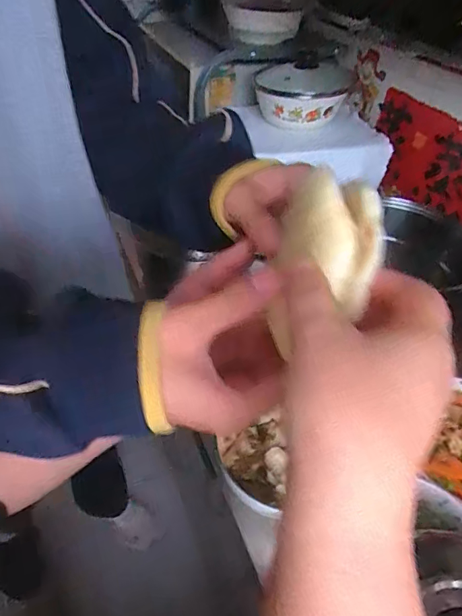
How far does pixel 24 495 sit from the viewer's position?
31.0 cm

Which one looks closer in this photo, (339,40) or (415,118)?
(415,118)

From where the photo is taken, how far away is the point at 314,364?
0.499ft

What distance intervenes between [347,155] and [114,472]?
1.016m

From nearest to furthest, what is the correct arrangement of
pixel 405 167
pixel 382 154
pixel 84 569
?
pixel 382 154 < pixel 405 167 < pixel 84 569

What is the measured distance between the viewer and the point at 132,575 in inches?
44.51

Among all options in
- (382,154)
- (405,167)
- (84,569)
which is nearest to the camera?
(382,154)

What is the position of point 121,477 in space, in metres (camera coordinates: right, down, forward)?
(-0.308, 0.476, 1.224)

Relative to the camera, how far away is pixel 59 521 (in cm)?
114.9

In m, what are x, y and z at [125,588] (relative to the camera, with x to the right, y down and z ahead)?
(-0.270, 0.716, 1.114)

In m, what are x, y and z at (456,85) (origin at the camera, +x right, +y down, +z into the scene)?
(0.442, -0.435, 0.851)

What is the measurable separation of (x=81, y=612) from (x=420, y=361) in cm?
123.7

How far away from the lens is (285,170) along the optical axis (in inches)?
12.17

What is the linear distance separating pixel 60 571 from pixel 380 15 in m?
1.553

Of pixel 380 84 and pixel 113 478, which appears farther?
pixel 113 478

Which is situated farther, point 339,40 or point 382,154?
point 339,40

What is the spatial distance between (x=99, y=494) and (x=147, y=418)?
3.663ft

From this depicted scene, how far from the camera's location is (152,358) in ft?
0.733

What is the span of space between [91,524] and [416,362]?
1233 millimetres

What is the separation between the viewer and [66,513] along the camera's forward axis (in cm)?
116.2

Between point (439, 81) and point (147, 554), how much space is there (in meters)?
1.328

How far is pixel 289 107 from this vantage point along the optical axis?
0.853m

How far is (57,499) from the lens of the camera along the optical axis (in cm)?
116.3
